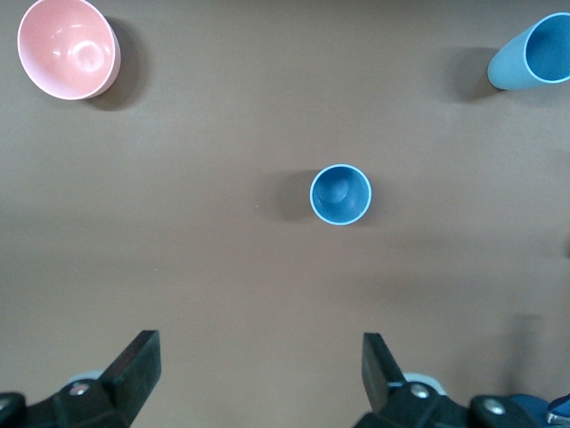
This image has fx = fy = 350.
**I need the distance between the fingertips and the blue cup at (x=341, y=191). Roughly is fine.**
The blue cup at (x=341, y=191) is located 40 centimetres from the end effector's fingertips.

